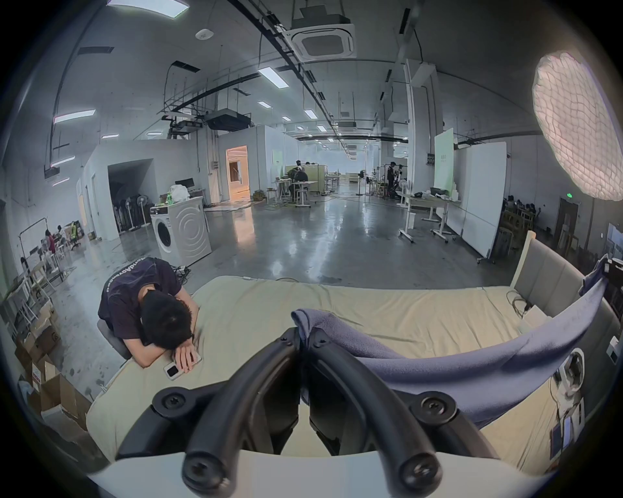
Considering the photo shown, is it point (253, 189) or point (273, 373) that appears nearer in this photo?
point (273, 373)

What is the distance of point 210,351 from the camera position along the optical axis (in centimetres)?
54.9

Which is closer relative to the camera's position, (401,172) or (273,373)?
(273,373)

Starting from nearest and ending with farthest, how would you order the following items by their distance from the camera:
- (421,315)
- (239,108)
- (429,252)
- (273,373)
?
(273,373)
(421,315)
(429,252)
(239,108)

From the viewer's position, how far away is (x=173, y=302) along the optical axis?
563mm

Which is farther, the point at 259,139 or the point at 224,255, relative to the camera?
the point at 259,139

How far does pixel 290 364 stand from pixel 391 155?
7.473 m

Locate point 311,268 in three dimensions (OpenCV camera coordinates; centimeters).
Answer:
(0.5, 22.0, 212.5)

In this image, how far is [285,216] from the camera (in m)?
4.512

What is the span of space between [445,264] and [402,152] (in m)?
5.687

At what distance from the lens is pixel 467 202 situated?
2564 millimetres

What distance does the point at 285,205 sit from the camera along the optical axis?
5766mm

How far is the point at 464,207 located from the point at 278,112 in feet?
23.289

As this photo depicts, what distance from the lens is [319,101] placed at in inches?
217.48

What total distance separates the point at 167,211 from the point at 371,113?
777.7 cm

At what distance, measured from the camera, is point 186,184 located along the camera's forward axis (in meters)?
5.770

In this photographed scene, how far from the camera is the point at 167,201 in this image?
176.0 centimetres

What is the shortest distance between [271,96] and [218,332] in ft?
24.714

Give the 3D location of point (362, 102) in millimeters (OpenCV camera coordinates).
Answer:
(1951, -5688, 5442)

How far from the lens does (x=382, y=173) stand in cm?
615.1

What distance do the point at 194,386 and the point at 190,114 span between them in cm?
760.6

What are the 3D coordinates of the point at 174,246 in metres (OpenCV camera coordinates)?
(-1.706, -0.046, 1.885)

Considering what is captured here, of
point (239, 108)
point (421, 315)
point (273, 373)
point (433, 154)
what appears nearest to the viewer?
point (273, 373)
